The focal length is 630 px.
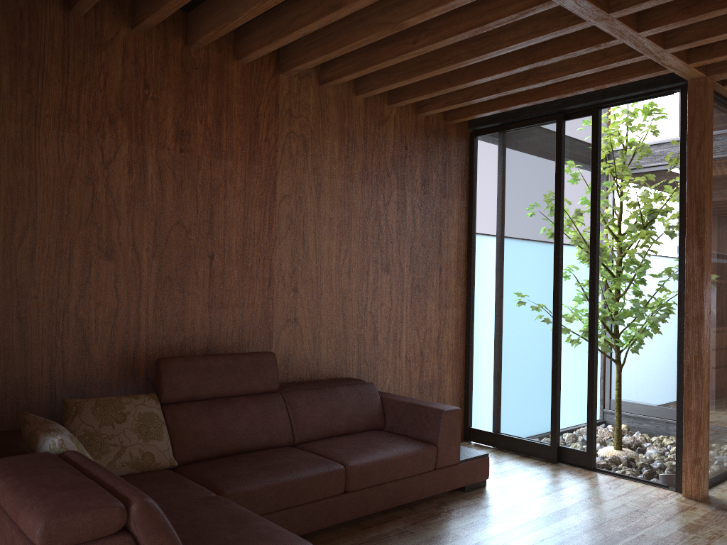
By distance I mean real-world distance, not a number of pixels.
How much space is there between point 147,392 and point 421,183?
88.7 inches

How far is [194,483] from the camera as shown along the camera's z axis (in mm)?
2497

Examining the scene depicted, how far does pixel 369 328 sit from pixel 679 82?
90.2 inches

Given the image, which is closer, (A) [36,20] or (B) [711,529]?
(A) [36,20]

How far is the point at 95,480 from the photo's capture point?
69.7 inches

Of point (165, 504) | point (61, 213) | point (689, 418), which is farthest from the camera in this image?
point (689, 418)

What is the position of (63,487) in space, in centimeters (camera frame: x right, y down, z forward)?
(-80, 55, 163)

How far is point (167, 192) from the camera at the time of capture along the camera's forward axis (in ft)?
10.2

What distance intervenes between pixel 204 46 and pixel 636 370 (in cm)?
465

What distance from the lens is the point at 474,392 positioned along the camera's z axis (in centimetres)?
457

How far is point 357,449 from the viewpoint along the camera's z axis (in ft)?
10.0

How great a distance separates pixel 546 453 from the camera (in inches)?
162

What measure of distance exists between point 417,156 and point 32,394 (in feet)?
8.90

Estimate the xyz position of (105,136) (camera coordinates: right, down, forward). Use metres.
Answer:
(-1.23, -0.64, 2.90)

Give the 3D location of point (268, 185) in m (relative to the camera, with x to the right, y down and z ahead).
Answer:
(-0.59, -0.50, 3.48)

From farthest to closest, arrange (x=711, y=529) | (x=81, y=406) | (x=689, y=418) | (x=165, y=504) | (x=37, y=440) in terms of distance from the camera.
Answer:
(x=689, y=418), (x=711, y=529), (x=81, y=406), (x=165, y=504), (x=37, y=440)

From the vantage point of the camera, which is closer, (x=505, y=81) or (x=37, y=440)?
(x=37, y=440)

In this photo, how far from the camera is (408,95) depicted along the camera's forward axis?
3.97 m

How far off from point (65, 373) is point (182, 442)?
1.97 ft

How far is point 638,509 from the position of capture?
322cm

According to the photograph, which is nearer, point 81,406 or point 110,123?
point 81,406

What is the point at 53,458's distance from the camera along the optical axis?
6.24 ft

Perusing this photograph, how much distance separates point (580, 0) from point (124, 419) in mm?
2549
